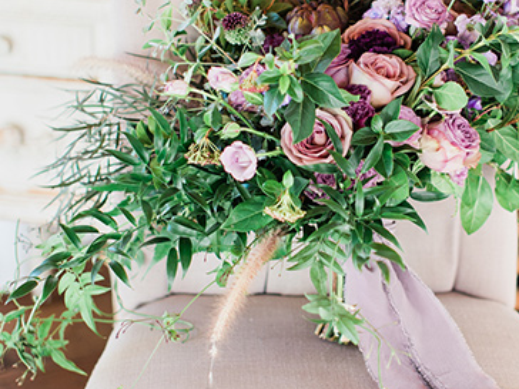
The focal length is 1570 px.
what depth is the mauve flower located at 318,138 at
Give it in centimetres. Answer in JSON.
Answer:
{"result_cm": 143.0}
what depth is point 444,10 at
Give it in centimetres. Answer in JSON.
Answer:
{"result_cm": 148.6}
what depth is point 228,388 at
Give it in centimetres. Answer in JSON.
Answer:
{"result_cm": 158.1}
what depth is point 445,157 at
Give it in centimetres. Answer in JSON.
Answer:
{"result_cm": 145.0}
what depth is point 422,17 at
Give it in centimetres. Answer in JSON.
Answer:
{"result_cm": 148.0}
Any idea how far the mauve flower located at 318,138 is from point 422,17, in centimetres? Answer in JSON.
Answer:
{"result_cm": 15.9}
